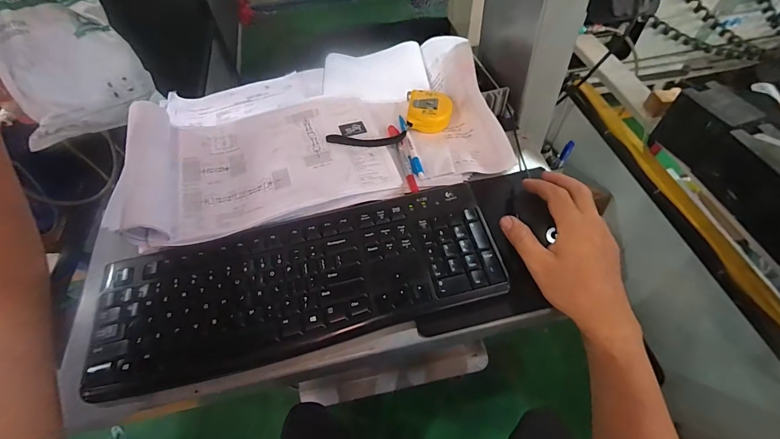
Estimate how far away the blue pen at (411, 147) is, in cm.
48.7
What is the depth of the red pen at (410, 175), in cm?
47.3
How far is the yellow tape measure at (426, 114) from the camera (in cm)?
51.2
